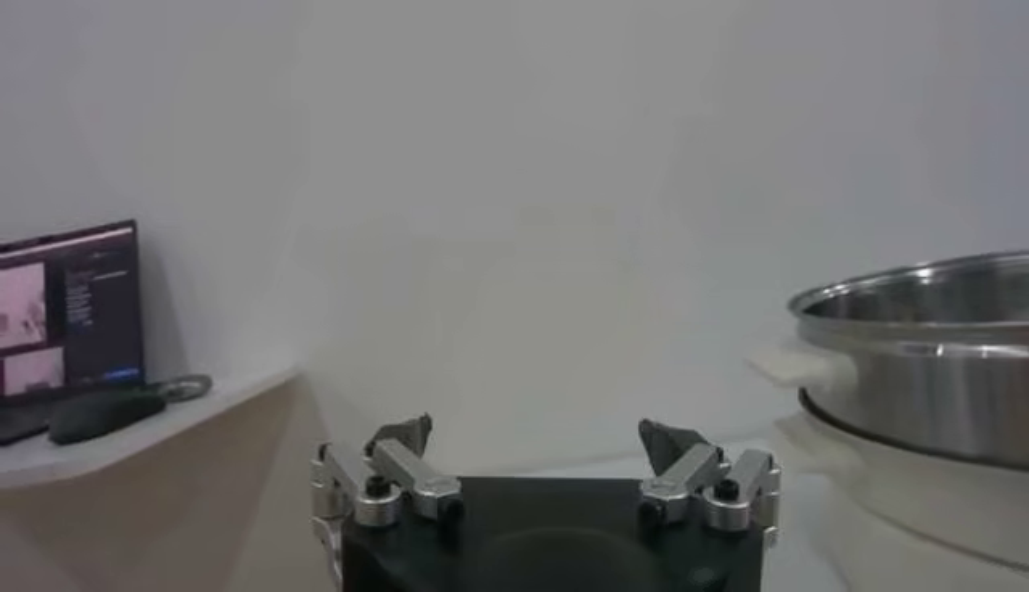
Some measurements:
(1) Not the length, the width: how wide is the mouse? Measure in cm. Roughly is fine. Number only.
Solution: 4
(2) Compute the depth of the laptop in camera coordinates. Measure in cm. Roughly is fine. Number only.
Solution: 75
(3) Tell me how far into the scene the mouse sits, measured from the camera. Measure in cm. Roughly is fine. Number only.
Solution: 50
